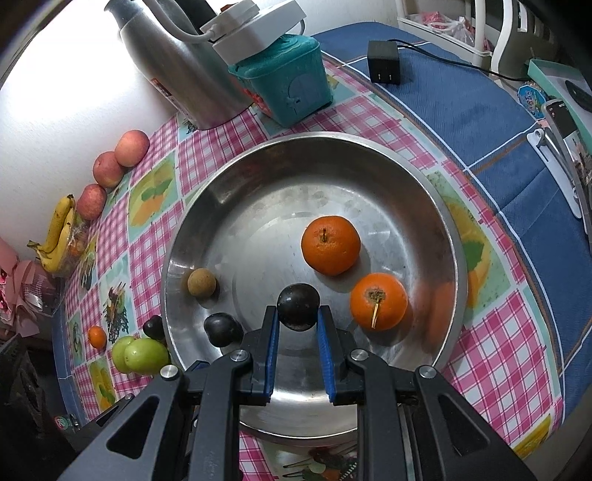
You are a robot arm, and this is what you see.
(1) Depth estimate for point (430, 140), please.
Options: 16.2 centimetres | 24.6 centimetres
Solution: 16.2 centimetres
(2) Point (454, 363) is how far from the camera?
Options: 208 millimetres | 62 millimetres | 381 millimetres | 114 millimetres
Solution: 114 millimetres
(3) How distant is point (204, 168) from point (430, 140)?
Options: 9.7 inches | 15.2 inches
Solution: 9.7 inches
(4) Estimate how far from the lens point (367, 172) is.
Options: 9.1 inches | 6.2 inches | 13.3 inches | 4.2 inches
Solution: 6.2 inches
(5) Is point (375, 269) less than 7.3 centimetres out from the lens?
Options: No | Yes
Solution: No
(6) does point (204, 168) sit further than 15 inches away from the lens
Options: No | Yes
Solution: No
